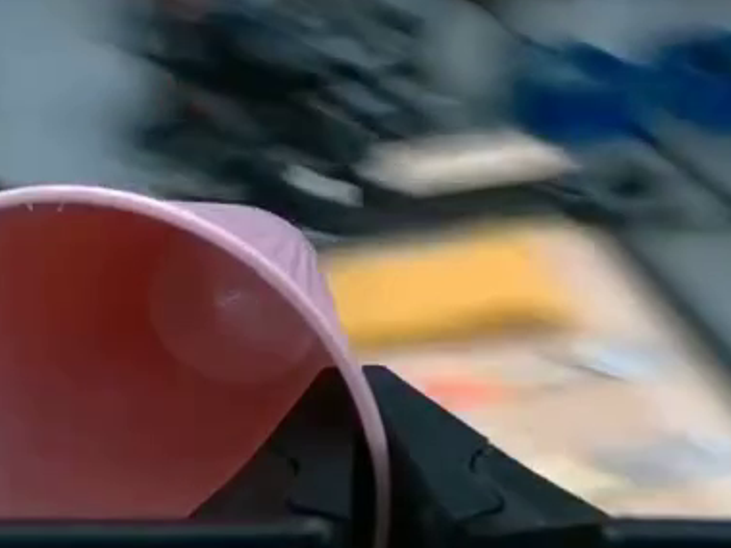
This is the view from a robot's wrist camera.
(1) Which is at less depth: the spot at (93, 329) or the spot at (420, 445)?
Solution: spot at (420, 445)
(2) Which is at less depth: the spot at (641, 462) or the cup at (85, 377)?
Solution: cup at (85, 377)
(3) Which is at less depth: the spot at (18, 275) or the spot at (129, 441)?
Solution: spot at (18, 275)
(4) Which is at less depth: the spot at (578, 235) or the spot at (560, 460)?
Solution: spot at (560, 460)
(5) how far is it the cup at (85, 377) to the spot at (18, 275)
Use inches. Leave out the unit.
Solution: 1.3
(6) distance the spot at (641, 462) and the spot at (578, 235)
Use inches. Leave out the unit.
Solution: 10.7
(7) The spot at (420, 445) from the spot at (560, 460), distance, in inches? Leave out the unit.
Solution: 16.1
